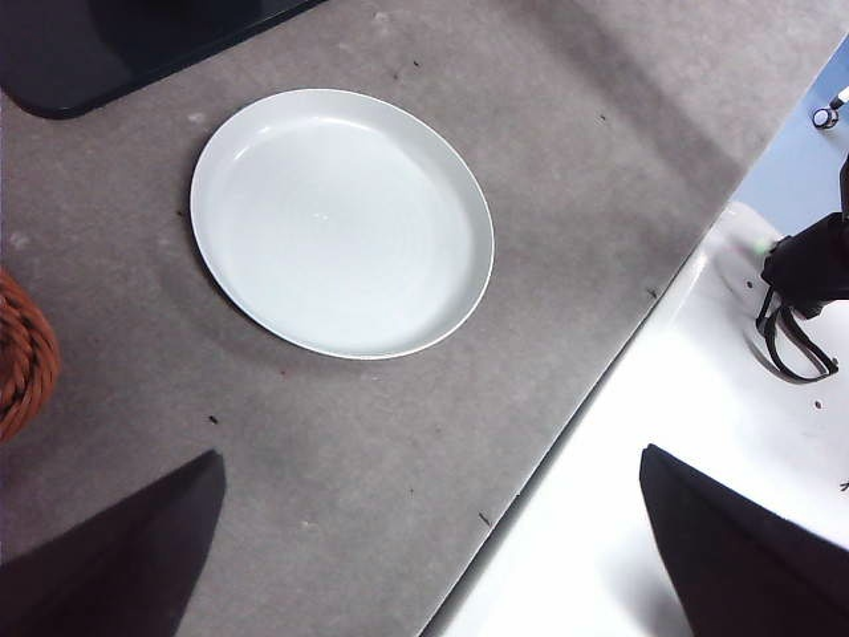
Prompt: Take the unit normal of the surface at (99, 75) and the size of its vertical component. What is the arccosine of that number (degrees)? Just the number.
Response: 1

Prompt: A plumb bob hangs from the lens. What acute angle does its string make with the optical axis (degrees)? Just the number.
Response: 30

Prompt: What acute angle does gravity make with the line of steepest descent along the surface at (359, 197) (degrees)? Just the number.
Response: 89

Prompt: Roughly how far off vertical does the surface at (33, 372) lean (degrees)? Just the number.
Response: 66

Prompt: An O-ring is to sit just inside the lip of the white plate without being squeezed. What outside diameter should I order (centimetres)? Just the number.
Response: 17

